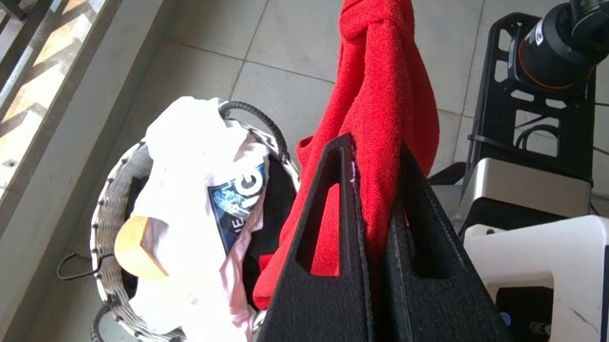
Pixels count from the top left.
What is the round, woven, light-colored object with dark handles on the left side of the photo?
It is a basket holding clothes.
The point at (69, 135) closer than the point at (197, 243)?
no
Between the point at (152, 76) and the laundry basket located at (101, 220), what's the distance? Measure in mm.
~599 mm
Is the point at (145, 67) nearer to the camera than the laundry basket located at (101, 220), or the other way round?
the laundry basket located at (101, 220)
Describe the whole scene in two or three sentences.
A black two-fingered gripper holds a piece of red fabric above a gray tiled floor. To the left is a woven basket containing white and dark clothes, with an orange object on top. Some black and white mechanical equipment is visible on the right.
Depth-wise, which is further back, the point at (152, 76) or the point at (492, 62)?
the point at (152, 76)
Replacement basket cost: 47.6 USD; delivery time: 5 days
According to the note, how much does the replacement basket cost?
The replacement basket costs 47.6 USD.
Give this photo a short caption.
Gripper lifting red cloth beside a basket
